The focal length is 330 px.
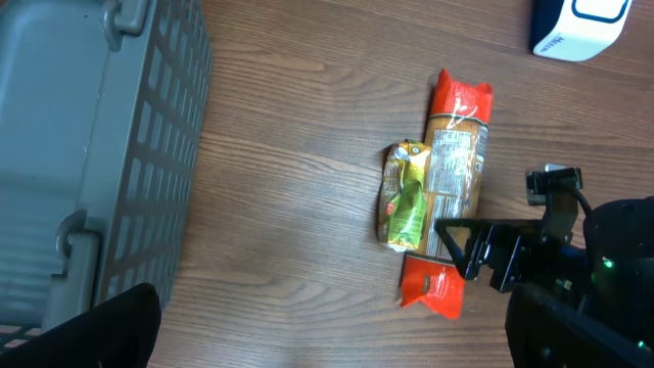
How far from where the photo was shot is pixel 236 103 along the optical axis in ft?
1.40

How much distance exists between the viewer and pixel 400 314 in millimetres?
429

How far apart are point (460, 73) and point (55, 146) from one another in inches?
20.80

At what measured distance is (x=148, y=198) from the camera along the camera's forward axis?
0.779 feet

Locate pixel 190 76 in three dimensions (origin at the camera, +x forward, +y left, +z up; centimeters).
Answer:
(30.6, 12.8, 10.1)

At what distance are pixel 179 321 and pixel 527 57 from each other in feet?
1.94

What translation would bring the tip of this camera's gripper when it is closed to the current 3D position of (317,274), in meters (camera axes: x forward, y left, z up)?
(0.327, 0.014, -0.080)

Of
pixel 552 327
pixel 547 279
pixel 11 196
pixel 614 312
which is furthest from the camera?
pixel 11 196

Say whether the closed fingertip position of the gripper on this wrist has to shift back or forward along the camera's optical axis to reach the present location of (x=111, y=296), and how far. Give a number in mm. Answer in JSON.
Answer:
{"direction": "forward", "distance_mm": 94}

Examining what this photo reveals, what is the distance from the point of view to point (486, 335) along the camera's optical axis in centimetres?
43.8

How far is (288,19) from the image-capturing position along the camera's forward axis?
1.453 feet

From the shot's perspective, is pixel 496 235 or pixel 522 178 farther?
pixel 522 178

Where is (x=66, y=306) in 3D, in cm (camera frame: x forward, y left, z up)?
(14.7, 11.7, -5.4)

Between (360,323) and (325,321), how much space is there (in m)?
0.04

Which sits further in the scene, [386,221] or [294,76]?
[294,76]

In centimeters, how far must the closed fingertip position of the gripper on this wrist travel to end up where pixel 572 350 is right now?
5.8

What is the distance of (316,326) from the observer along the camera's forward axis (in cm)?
41.8

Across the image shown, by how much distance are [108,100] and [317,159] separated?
10.87 inches

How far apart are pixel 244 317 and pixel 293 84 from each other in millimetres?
304

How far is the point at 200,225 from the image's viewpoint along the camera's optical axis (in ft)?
1.35

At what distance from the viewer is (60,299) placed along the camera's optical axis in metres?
0.15

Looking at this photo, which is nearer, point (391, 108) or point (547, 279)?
point (547, 279)

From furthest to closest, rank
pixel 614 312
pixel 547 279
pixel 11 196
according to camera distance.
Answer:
pixel 11 196 > pixel 547 279 > pixel 614 312

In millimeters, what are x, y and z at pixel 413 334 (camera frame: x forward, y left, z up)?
(429, -109, -194)

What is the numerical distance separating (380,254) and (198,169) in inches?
10.09

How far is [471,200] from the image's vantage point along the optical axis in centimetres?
41.2

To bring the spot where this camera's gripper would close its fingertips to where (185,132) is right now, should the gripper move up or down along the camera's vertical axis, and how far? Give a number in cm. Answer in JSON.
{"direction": "up", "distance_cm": 8.6}
